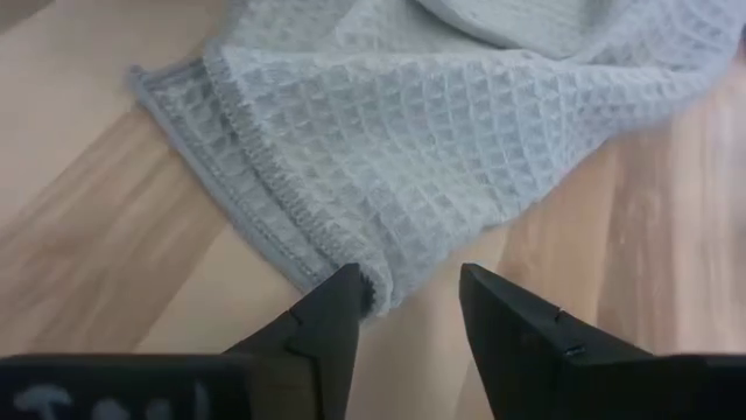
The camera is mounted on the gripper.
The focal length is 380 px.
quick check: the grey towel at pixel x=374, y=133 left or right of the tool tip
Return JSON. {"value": "left"}
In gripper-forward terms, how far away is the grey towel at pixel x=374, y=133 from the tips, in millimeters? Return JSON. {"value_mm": 32}
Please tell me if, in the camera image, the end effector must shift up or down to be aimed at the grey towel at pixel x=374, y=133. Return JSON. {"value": "up"}
